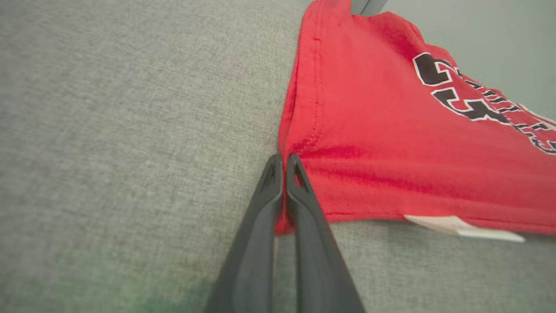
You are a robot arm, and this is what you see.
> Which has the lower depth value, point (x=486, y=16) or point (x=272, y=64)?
point (x=272, y=64)
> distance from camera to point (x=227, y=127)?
4.0 in
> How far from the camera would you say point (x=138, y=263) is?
2.6 in
